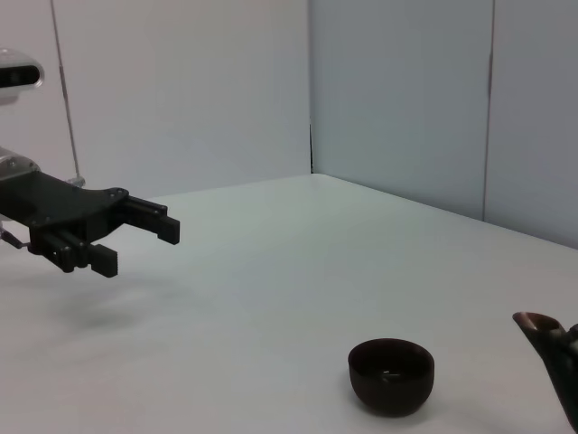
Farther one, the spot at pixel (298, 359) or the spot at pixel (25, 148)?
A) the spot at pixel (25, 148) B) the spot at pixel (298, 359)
A

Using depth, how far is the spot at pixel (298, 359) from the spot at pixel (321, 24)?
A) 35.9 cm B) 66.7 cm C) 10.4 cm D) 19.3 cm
B

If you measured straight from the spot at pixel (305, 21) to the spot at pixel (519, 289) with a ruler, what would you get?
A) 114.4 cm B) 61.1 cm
B

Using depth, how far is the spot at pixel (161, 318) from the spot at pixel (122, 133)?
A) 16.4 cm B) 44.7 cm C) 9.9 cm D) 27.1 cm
B

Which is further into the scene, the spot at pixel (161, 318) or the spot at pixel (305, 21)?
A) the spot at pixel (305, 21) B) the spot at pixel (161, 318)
A

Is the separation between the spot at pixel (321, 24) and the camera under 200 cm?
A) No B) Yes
B

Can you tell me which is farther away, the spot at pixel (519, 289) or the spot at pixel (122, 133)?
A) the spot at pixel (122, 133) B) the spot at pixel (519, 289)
A

